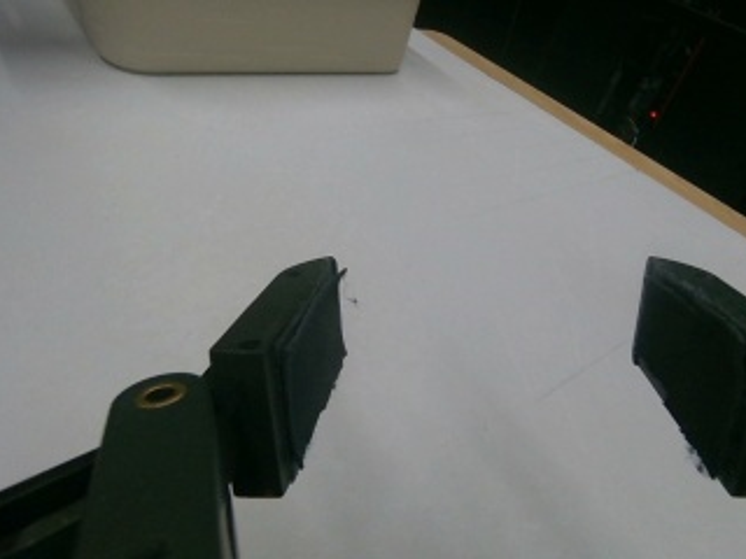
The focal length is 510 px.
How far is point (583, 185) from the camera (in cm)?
39.7
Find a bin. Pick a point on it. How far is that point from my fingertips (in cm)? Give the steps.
Where the fingertips would meet: at (489, 308), depth ≈ 11.2 cm
Bin: at (245, 33), depth ≈ 36.7 cm
Forward = object depth − fingertip depth = 36.7 − 11.2 = 25.5 cm
Right of the fingertips ≈ -15.7 cm
Down from the fingertips ≈ -18.5 cm
Straight-line distance = √(forward² + right² + down²) = √(25.5² + (-15.7)² + (-18.5)²) = 35.2 cm
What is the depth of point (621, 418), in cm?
22.3
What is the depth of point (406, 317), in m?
0.235
